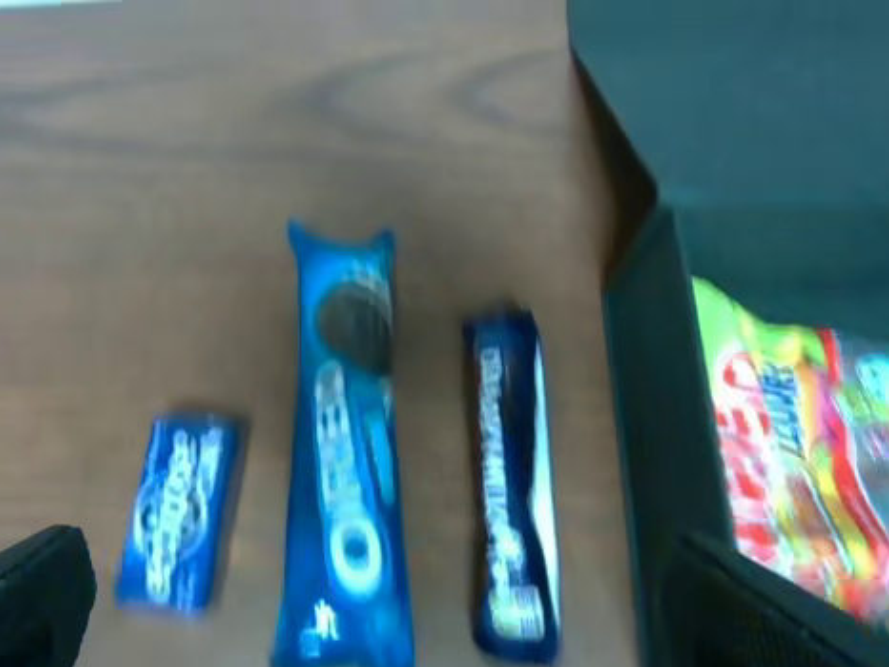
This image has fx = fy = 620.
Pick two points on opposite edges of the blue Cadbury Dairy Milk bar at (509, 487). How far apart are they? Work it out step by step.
Actual span ~ 2.9 cm
Opposite edges: (478, 488), (549, 486)
Span in pixels = sqrt((549 - 478)**2 + (488 - 486)**2) = 71 px
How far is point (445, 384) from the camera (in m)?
0.293
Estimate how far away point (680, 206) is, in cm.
23.4
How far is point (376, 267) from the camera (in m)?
0.274
